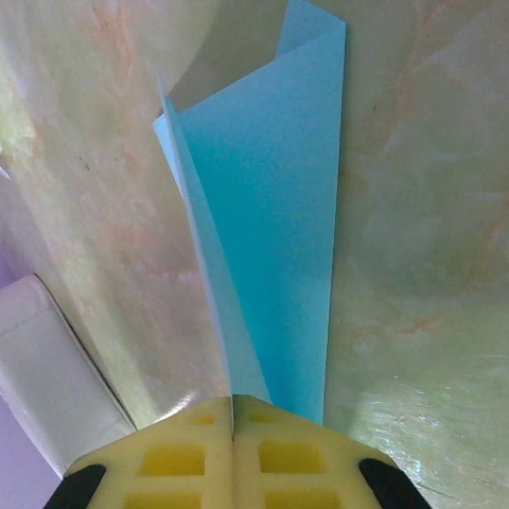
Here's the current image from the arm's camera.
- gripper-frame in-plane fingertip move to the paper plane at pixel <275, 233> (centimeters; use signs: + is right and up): 1, 3
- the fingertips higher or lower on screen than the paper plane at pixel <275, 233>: lower
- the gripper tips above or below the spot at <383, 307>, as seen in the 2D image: below
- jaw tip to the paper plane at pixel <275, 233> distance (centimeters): 5
